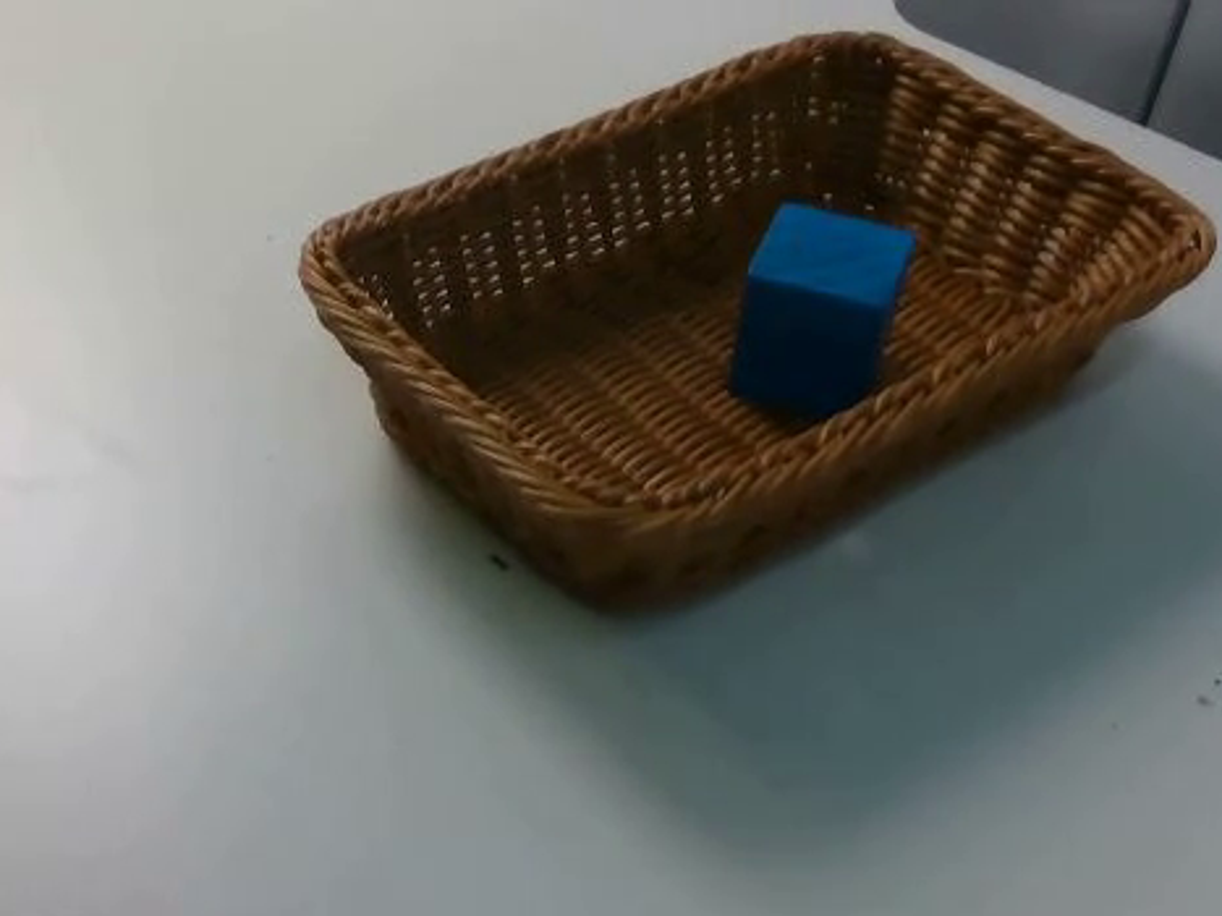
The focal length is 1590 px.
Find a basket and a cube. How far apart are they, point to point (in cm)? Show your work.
Basket: pixel (464, 399), depth ≈ 48.1 cm
Cube: pixel (820, 307), depth ≈ 52.2 cm
Offset in the image plane ≈ 12.2 cm
Depth offset = 52.2 - 48.1 = 4.1 cm
Straight-line distance = √(offset in the image plane² + depth offset²) = √(12.2² + 4.1²) = 12.9 cm
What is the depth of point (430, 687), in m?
0.491
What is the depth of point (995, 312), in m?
0.610
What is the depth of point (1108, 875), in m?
0.451
